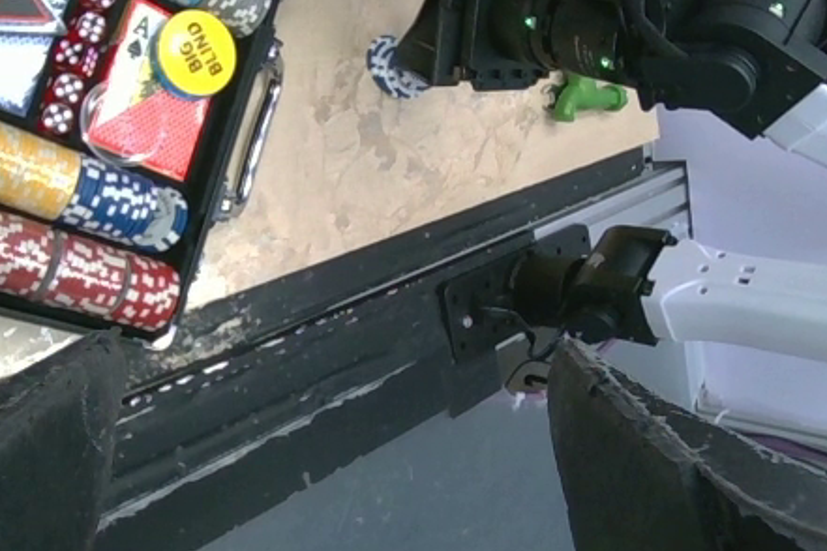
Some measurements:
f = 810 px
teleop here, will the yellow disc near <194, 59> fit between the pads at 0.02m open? no
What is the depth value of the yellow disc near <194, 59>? 47.4cm
